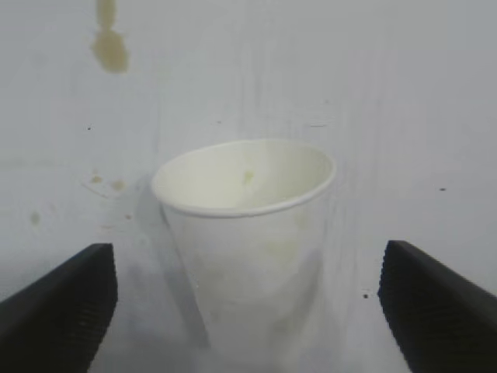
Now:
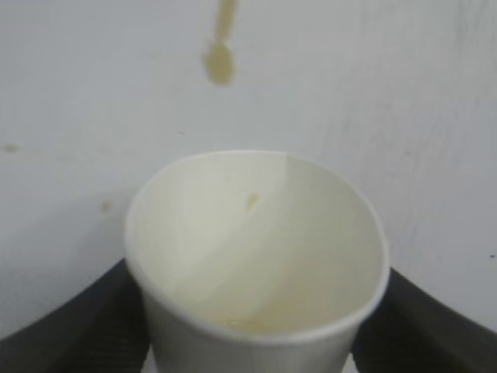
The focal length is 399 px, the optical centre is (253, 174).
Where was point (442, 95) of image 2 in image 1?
[352, 35]
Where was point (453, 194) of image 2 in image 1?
[388, 138]
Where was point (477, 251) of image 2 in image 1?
[426, 190]
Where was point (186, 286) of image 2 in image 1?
hidden
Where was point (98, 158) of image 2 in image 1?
[13, 178]
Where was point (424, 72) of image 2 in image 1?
[327, 15]
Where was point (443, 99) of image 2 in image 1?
[354, 39]
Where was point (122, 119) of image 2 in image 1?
[24, 133]
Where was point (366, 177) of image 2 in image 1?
[292, 139]
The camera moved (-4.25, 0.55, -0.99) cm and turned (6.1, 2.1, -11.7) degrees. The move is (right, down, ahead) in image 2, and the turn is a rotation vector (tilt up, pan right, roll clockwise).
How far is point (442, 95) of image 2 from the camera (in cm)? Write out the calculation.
Match in image 1: (352, 35)
Lens distortion: small
With the camera's turn undone = (352, 35) rotated by (-6.1, -2.1, 11.7) degrees = (355, 102)
Shift in x = 355 - 442 = -87 px
Pixels from centre = 355 - 253 = 102 px
Depth = (focal length * move right - pixels from centre * move ahead) / shift = (399 * (-4.25) - 102 * (-0.99)) / (-87) = (-1695.75 - (-100.98)) / (-87) = -1594.77 / (-87) = 18.3 cm
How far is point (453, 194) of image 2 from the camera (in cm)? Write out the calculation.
Match in image 1: (388, 138)
Lens distortion: small
With the camera's turn undone = (388, 138) rotated by (-6.1, -2.1, 11.7) degrees = (372, 207)
Shift in x = 372 - 453 = -81 px
Pixels from centre = 372 - 253 = 119 px
Depth = (focal length * move right - pixels from centre * move ahead) / shift = (399 * (-4.25) - 119 * (-0.99)) / (-81) = (-1695.75 - (-117.81)) / (-81) = -1577.94 / (-81) = 19.5 cm
